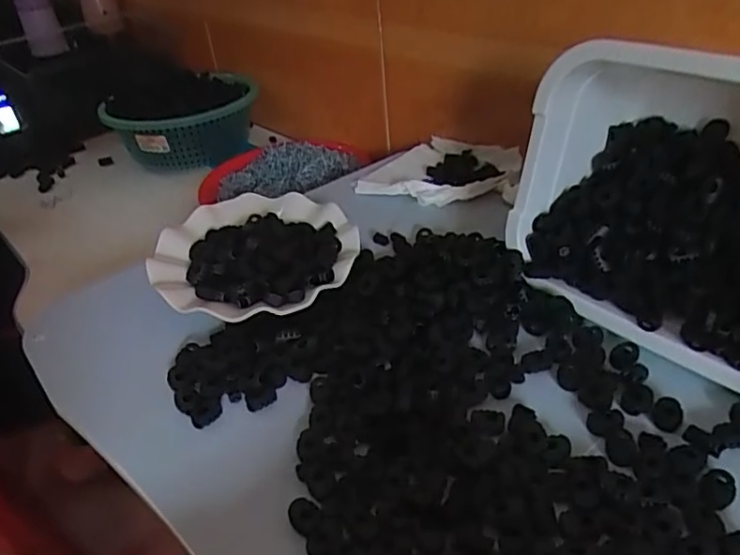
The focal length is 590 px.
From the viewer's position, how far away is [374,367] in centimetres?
42.2

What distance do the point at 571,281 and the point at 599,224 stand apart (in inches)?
1.88

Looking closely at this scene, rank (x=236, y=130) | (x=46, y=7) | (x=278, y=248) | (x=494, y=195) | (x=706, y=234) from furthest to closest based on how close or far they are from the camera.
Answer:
(x=46, y=7) → (x=236, y=130) → (x=494, y=195) → (x=278, y=248) → (x=706, y=234)

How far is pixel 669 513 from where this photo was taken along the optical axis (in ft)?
1.05

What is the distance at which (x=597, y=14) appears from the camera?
564 mm

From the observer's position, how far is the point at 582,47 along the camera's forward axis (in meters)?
0.39

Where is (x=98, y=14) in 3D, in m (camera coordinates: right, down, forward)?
(-0.639, -0.617, 1.378)

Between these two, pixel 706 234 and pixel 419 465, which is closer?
pixel 419 465

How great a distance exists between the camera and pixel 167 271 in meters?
0.53

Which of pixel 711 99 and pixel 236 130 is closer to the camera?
pixel 711 99

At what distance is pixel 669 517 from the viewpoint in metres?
0.32

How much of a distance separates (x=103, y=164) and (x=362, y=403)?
33.18 inches

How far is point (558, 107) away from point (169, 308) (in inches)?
13.28

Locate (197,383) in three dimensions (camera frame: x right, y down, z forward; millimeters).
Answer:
(-125, 77, 426)

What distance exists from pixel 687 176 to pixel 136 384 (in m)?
0.44

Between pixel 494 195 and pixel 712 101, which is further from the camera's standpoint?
pixel 494 195

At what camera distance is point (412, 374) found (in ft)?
1.33

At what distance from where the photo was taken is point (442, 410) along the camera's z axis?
38.4cm

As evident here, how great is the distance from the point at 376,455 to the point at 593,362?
16.8 cm

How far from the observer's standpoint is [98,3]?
139.6 centimetres

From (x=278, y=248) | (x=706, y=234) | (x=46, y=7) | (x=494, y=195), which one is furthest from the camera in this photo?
(x=46, y=7)

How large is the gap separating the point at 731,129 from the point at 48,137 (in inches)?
52.43

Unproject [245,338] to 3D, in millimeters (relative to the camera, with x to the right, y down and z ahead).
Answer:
(-96, 47, 454)
